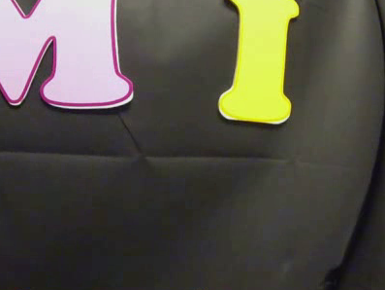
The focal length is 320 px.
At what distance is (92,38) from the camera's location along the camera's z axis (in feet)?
1.509

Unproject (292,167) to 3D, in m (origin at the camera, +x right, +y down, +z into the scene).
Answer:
(0.193, 0.042, 0.590)

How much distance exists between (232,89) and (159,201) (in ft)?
0.822

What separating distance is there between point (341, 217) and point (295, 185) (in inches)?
7.01

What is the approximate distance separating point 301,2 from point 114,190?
0.560 meters

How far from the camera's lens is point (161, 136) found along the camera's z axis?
0.510 m

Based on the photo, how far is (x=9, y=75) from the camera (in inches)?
16.86

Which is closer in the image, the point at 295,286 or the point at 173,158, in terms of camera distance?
the point at 173,158

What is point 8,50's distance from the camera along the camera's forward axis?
1.387 feet

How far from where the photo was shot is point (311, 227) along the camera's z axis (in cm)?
62.6

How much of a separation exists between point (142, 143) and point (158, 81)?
0.117 meters

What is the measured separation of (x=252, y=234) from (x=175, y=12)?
0.474 meters

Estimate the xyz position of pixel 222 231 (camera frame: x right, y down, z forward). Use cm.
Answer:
(6.0, 17.6, 56.2)

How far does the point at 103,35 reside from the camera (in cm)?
46.4

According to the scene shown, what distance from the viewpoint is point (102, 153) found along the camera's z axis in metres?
0.486

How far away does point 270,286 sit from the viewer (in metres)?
0.620

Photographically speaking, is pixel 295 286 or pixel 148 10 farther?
pixel 295 286

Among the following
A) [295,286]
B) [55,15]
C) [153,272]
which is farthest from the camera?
[295,286]

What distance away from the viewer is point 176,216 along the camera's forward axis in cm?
53.3

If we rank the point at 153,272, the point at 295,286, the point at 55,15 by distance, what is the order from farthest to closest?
1. the point at 295,286
2. the point at 153,272
3. the point at 55,15

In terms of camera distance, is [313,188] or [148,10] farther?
[313,188]

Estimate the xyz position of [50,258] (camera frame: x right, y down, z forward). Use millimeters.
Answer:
(-241, 224, 476)

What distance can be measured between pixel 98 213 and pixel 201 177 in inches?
7.38
